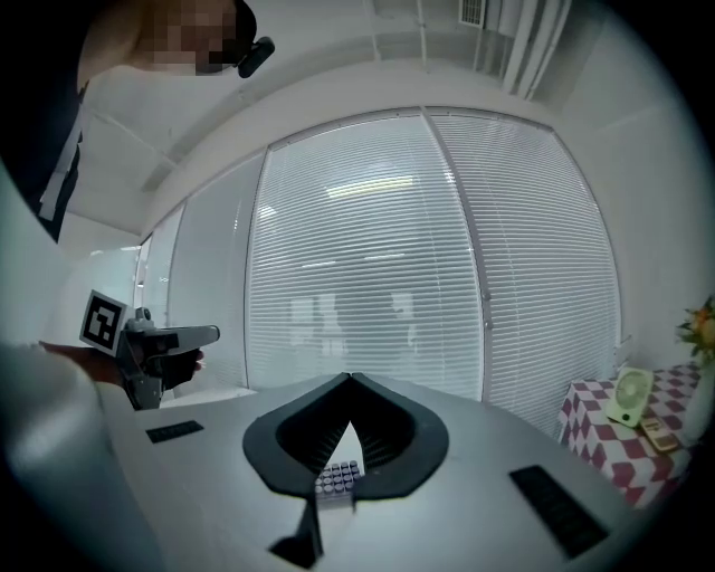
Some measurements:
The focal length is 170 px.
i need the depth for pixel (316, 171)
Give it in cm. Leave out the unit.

77.4

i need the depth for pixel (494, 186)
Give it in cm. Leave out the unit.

57.9

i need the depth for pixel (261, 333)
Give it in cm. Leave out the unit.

72.1

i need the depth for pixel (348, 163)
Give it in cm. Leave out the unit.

74.2

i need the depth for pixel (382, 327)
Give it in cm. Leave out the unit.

62.2

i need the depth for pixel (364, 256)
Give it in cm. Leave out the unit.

66.7

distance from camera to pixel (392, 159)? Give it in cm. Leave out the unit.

69.7

